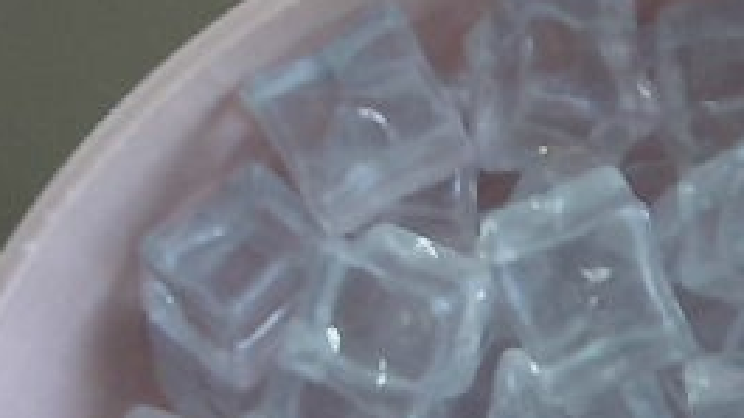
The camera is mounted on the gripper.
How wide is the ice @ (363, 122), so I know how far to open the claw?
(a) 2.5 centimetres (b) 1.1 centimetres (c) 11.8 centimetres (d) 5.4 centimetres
a
